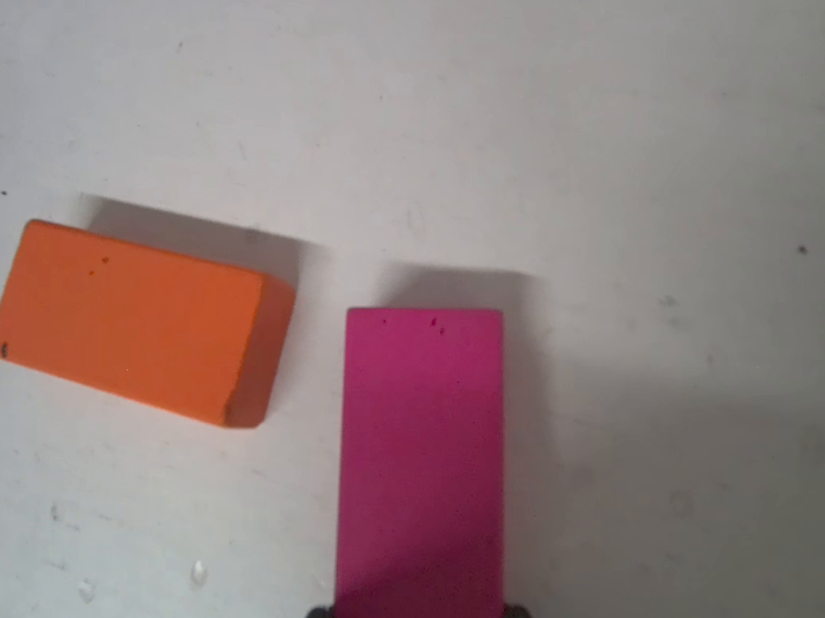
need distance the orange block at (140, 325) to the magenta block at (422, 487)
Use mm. It's about 64 millimetres.
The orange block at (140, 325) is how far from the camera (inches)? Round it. Somewhere near 4 inches.
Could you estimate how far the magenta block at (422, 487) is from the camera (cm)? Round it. The magenta block at (422, 487) sits about 9 centimetres away.
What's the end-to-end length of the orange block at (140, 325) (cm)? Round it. Around 6 centimetres, longest side.
